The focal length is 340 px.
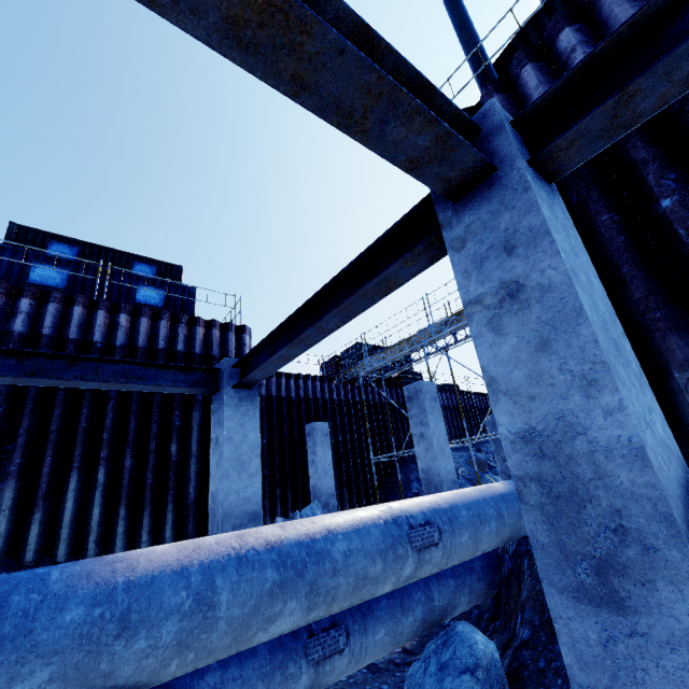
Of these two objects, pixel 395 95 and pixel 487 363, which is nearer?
pixel 395 95

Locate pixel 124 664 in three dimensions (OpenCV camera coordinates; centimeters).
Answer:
(-108, 158, 169)

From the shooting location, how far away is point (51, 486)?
292 inches

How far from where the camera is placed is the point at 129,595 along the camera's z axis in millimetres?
1811

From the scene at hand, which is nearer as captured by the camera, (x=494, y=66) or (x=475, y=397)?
(x=494, y=66)

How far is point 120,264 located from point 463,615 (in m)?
16.8

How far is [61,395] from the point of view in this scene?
8.02 metres

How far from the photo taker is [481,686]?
2.92m

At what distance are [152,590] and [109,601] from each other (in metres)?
0.20

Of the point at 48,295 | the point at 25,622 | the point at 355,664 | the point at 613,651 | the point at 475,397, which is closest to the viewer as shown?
the point at 613,651

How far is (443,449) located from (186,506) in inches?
259

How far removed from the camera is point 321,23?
4.50 ft

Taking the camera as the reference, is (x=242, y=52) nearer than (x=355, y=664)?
Yes

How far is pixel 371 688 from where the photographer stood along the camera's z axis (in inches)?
157

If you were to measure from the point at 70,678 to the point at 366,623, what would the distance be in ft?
7.63

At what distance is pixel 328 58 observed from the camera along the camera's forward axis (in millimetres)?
1488

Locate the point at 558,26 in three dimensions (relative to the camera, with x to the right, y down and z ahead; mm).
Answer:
(2806, -4177, 4523)

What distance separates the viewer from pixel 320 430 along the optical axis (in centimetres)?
1236

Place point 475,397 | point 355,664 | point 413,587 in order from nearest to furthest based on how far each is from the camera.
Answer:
point 355,664 → point 413,587 → point 475,397

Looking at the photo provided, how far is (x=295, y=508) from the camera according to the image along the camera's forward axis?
14.6 meters

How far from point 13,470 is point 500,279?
9.71 metres

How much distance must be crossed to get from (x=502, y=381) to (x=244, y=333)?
10.5m

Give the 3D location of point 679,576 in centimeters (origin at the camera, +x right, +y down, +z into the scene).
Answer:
(127, 88, 130)
